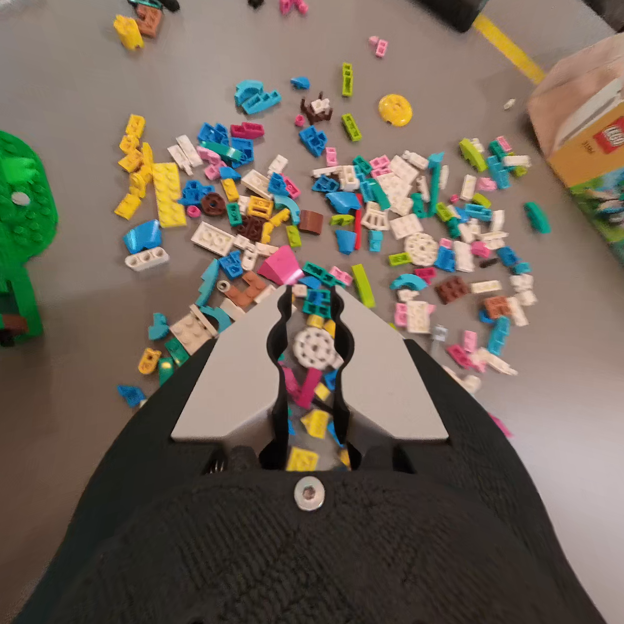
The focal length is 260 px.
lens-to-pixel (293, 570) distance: 41 millimeters.
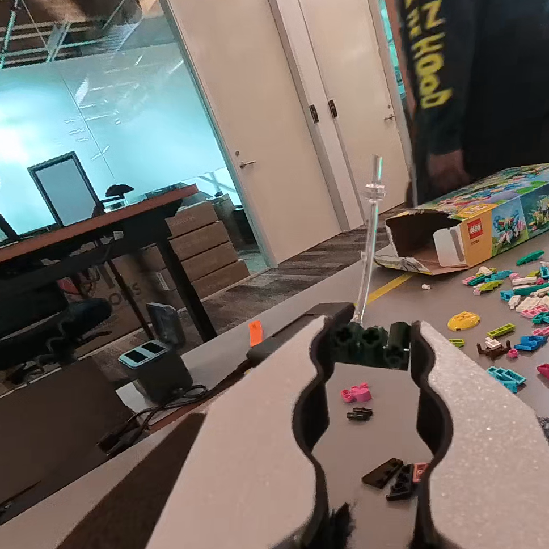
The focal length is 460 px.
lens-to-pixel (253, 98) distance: 4516 millimeters.
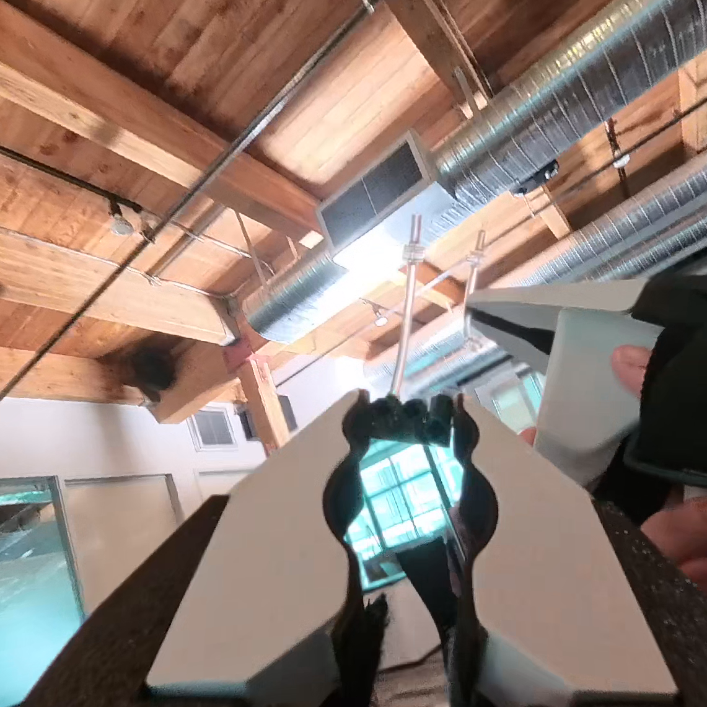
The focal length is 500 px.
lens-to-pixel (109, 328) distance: 4370 millimeters.
